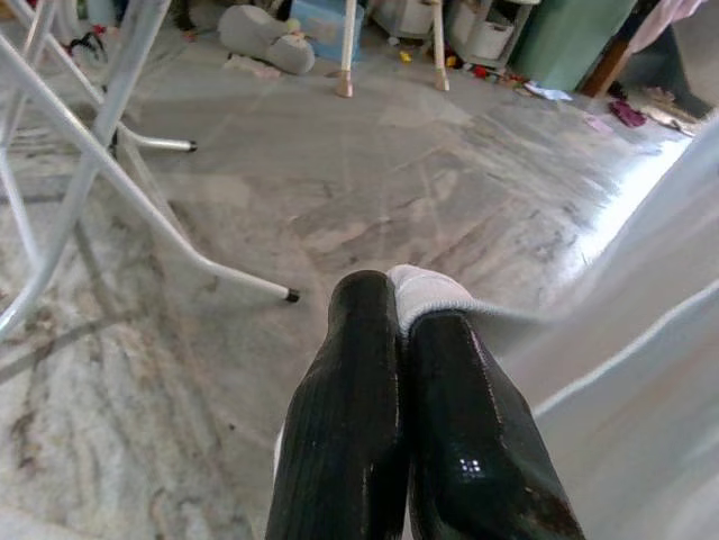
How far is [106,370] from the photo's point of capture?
30.52 inches

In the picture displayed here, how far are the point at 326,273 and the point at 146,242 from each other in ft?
1.288

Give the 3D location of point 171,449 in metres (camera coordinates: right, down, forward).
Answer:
(-0.308, 0.282, 0.720)

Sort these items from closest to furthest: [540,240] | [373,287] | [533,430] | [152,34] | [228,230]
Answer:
[533,430] → [373,287] → [152,34] → [228,230] → [540,240]

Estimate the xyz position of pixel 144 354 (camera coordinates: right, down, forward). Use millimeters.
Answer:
(-394, 149, 811)

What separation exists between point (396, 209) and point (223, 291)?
1.825 feet

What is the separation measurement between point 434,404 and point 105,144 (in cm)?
67.6

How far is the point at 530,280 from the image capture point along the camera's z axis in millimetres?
1240

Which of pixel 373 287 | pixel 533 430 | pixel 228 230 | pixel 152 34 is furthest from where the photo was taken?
pixel 228 230

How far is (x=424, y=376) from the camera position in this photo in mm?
65

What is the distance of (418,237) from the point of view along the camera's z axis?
1.228 m

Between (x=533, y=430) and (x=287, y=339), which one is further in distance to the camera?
(x=287, y=339)

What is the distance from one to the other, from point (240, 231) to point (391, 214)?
0.419m

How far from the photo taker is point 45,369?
0.750 meters

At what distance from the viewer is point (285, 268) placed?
3.365ft

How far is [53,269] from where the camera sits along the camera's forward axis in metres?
0.698

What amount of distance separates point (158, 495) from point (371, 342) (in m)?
0.752

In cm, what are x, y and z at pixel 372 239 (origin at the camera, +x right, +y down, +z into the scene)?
(1.8, -8.3, 117.3)

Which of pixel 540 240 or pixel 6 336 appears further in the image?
pixel 540 240

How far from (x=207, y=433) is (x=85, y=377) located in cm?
22.6

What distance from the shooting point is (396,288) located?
0.089m

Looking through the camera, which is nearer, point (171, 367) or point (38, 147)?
point (171, 367)

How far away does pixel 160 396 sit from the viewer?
77.1 cm
